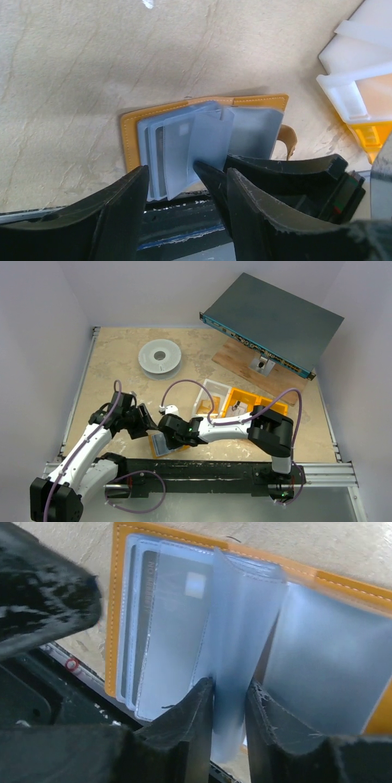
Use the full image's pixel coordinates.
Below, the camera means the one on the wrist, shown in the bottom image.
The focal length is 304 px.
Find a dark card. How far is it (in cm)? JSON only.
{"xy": [147, 581], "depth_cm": 14.5}
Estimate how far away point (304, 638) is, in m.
0.131
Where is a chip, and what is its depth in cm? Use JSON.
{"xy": [191, 587], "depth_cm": 13.9}
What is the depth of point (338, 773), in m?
0.030
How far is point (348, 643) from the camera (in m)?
0.126
